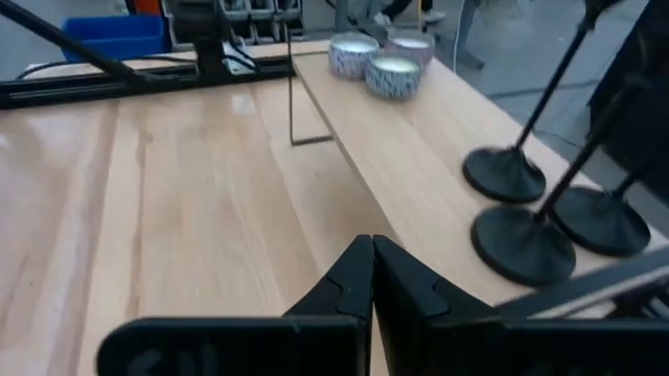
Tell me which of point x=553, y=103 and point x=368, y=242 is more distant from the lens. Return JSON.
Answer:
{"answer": "point x=553, y=103"}
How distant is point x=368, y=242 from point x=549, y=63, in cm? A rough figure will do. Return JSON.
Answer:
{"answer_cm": 387}
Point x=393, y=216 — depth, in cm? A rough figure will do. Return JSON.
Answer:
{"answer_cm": 26}
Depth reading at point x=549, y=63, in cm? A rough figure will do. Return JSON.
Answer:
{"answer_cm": 317}
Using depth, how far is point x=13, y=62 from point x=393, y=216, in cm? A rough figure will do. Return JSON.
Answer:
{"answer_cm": 319}
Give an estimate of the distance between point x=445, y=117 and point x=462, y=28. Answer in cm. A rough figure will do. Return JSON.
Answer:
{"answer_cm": 311}
